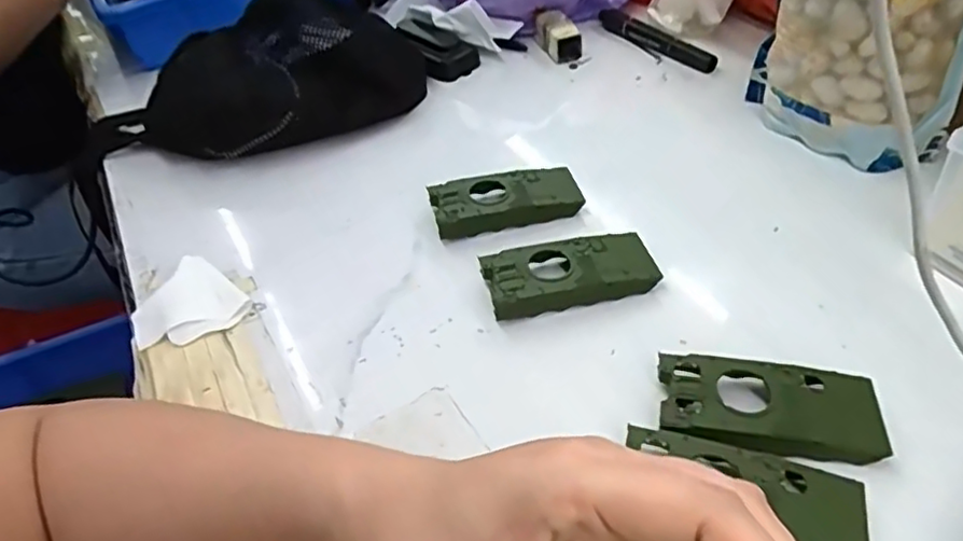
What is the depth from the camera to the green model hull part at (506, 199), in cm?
47.8
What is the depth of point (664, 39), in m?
0.633
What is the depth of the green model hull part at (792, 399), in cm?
33.6
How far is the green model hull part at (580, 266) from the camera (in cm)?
42.0
